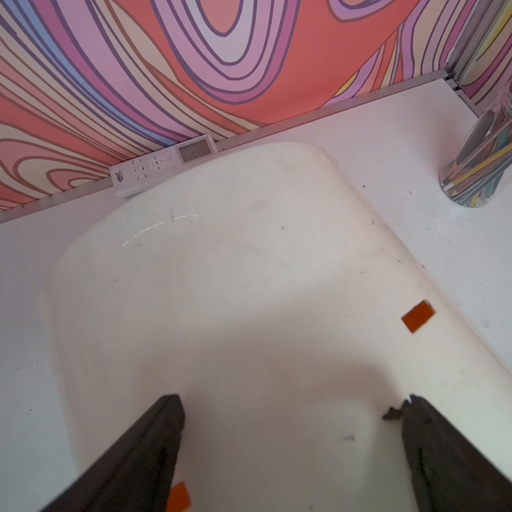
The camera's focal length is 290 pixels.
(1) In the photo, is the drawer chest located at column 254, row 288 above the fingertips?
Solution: Yes.
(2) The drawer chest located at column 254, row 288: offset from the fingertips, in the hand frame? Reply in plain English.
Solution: 1.5 cm left, 1.9 cm up and 4.1 cm forward to reach the drawer chest located at column 254, row 288.
